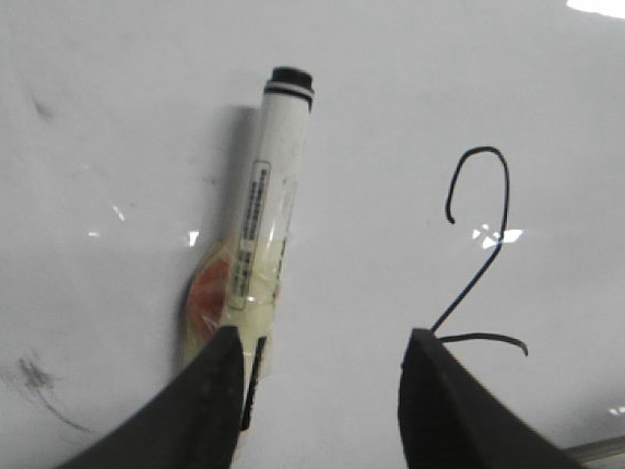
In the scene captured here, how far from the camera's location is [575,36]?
24.1cm

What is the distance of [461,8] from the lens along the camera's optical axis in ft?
0.693

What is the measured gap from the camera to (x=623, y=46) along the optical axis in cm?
25.6

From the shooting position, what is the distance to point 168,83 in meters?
0.167

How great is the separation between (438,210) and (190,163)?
0.103 m

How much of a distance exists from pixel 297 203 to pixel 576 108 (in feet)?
0.483

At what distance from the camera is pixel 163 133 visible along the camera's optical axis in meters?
0.168

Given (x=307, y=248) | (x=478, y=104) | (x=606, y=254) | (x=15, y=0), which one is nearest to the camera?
(x=15, y=0)

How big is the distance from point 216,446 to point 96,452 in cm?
2.1

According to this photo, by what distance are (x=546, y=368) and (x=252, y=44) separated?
7.90 inches

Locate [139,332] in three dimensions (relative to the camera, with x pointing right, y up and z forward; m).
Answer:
(-0.054, -0.031, 0.172)

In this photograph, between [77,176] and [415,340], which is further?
[77,176]

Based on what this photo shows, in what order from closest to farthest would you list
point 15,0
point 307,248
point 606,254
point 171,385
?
point 171,385
point 15,0
point 307,248
point 606,254

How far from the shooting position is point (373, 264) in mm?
209

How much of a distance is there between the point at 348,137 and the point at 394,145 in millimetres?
21

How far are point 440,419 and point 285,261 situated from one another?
0.362 ft

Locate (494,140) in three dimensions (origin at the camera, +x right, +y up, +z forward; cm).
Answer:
(7.8, 4.0, 22.8)

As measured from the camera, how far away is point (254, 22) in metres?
0.176

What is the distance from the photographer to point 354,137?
0.650 feet

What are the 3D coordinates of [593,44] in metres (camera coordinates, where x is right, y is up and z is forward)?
(0.131, 0.089, 0.246)

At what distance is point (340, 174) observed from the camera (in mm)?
197

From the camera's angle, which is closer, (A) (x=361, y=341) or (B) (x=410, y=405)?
(B) (x=410, y=405)

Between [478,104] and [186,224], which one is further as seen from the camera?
[478,104]
